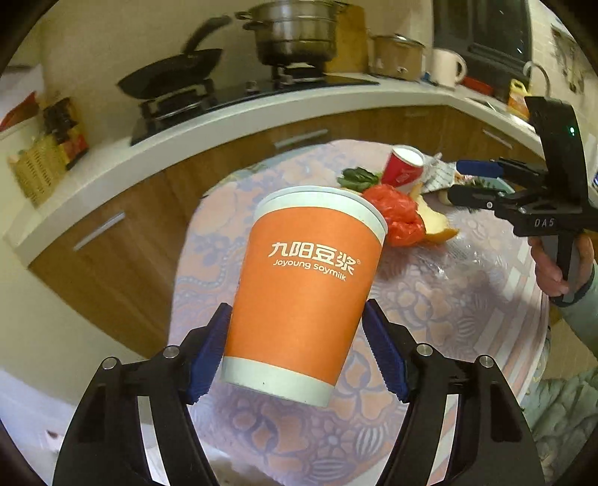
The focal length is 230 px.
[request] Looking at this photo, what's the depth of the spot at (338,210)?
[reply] 104 mm
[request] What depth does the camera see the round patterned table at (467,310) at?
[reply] 203 mm
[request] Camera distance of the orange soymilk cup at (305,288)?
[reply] 94 mm
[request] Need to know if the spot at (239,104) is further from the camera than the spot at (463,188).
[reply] yes
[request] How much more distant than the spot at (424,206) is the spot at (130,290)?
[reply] 149 mm
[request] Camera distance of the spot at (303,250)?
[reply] 99 mm
